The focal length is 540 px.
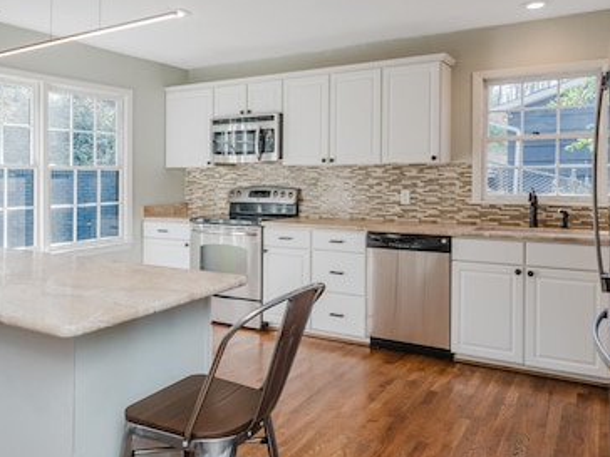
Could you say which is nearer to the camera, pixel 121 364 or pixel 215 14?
pixel 121 364

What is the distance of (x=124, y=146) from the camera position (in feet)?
16.6

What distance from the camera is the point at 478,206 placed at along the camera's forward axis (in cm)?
423

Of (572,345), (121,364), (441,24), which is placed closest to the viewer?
(121,364)

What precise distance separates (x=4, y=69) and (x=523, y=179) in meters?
4.05

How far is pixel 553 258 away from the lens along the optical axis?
342 centimetres

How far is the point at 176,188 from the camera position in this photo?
5.69 meters

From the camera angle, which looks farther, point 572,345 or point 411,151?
point 411,151

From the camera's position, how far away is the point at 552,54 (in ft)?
12.8

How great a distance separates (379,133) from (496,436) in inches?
93.7

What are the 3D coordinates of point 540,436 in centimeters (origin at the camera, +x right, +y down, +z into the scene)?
(116, 102, 275)

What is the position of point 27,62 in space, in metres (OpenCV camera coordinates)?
(-2.20, -1.32, 4.13)

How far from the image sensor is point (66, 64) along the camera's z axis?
14.5 ft

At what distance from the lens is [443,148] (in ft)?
13.5

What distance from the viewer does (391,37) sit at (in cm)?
442

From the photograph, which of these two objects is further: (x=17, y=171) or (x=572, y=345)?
(x=17, y=171)

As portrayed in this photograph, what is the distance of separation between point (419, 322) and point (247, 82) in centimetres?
262

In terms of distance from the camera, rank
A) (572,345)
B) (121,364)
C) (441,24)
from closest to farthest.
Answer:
(121,364)
(572,345)
(441,24)

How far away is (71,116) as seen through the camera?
4587 millimetres

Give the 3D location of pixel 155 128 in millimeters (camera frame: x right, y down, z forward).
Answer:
(-1520, -1024, 5353)

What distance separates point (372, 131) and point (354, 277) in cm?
117

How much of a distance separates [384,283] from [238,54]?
2.59 meters

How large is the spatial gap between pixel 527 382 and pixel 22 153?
13.4ft
